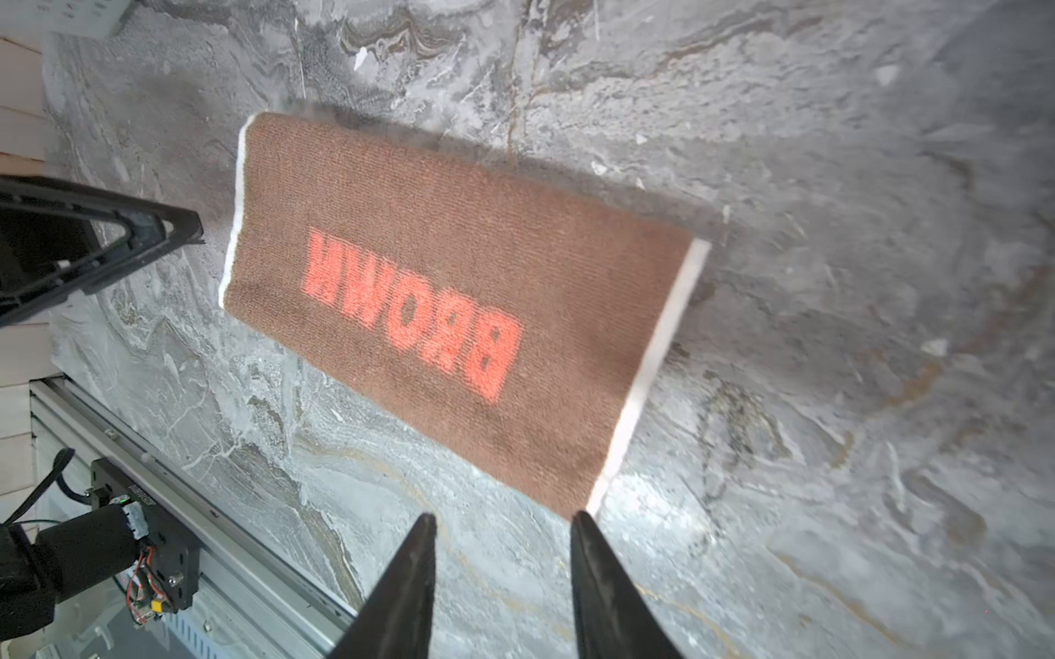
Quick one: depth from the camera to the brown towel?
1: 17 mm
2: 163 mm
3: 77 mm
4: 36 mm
2

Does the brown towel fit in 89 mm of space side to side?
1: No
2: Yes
1

